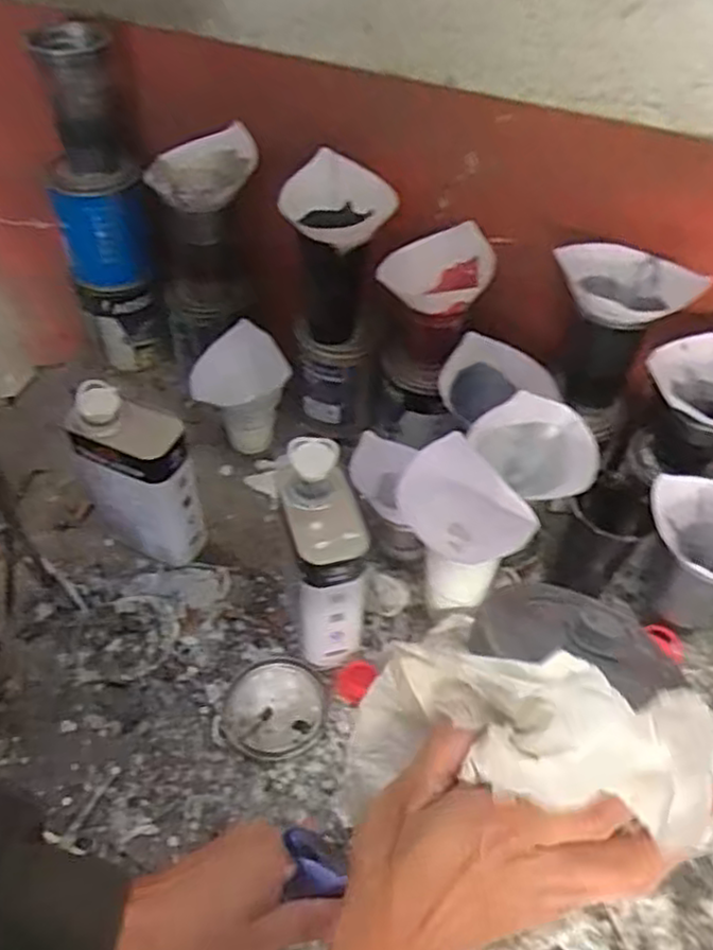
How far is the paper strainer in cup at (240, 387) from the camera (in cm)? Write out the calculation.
Opposite edges: (199, 357), (271, 444)
Physical span ≈ 13.5 cm
Span in the image = √((271 − 199)² + (444 − 357)²) = 113 px
Focal length ≈ 760 px
Depth = focal length × physical span ÷ span in the image = 760 × 13.5 ÷ 113 = 90.8 cm
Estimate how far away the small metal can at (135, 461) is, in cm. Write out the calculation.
Opposite edges: (115, 386), (155, 559)
Physical span ≈ 18.2 cm
Span in the image = √((155 − 115)² + (559 − 386)²) = 178 px
Depth = focal length × physical span ÷ span in the image = 760 × 18.2 ÷ 178 = 77.7 cm
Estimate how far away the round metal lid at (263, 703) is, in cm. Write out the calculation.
Opposite edges: (215, 718), (325, 718)
Physical span ≈ 10.5 cm
Span in the image = 325 − 215 = 110 px
Depth = focal length × physical span ÷ span in the image = 760 × 10.5 ÷ 110 = 72.5 cm
